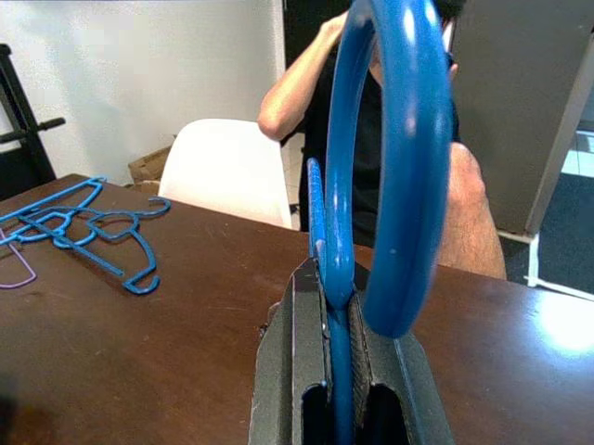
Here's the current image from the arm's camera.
Q: What depth would a depth sensor at the camera report for the spot at pixel (117, 252)?
A. 29.3 centimeters B. 100.8 centimeters C. 54.3 centimeters D. 186.9 centimeters
A: C
Q: need distance the spot at pixel (280, 197) to the spot at pixel (200, 245)
A. 41.5 centimeters B. 24.2 centimeters
A: B
Q: For this photo, is the spot at pixel (329, 194) or the spot at pixel (280, 197) closer to the camera?
A. the spot at pixel (280, 197) B. the spot at pixel (329, 194)
A: B
Q: 21 centimeters: is the spot at pixel (539, 398) farther than that from the camera?
A. Yes B. No
A: A
Q: Can you tell me whether the spot at pixel (200, 245) or the spot at pixel (345, 366) is closer to the camera?
A. the spot at pixel (200, 245) B. the spot at pixel (345, 366)
A: B
Q: Find the depth of the spot at pixel (274, 218).
A. 35.4 centimeters B. 75.1 centimeters
A: B
Q: Measure the straight-line distance from the spot at pixel (345, 366) to the spot at pixel (274, 218).
A. 67.9 centimeters B. 114.5 centimeters
A: A
